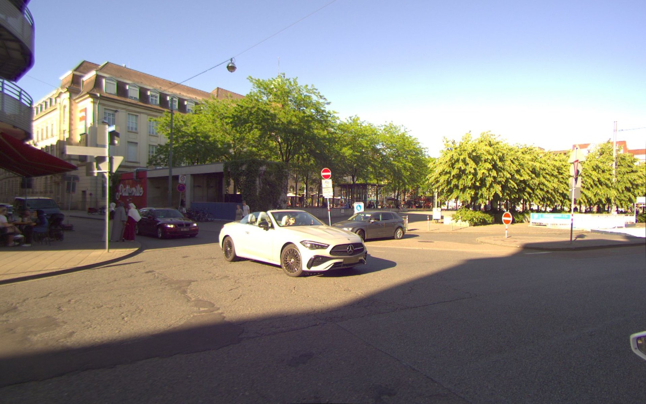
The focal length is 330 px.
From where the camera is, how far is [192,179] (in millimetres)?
32968

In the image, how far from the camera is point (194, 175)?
33.1 m

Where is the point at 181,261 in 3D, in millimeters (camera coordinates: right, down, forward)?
(-3913, 1480, 8973)

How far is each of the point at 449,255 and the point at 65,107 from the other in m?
65.0

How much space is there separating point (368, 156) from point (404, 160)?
6879 millimetres

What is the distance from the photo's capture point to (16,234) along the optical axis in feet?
36.0

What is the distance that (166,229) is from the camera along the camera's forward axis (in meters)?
15.4

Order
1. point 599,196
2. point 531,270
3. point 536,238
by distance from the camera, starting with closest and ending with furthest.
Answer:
point 531,270 < point 536,238 < point 599,196

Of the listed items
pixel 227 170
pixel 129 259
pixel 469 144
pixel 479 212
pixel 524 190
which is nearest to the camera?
pixel 129 259

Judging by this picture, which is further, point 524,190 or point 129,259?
point 524,190

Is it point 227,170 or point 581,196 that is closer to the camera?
point 227,170

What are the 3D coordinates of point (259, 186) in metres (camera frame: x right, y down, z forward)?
(-5.41, -1.40, 27.07)

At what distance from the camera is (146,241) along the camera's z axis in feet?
45.8

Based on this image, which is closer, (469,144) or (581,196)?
(469,144)

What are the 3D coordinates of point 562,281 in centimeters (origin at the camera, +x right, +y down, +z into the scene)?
(481, 150, 674)

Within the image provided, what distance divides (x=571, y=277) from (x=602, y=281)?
51cm

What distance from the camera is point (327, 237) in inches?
269

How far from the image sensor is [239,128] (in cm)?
3282

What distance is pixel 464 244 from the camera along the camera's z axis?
45.4 feet

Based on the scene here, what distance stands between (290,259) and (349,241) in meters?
1.29

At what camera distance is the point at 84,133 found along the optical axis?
5167cm

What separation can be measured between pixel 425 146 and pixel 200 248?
51440 mm

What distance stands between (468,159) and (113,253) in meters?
22.9
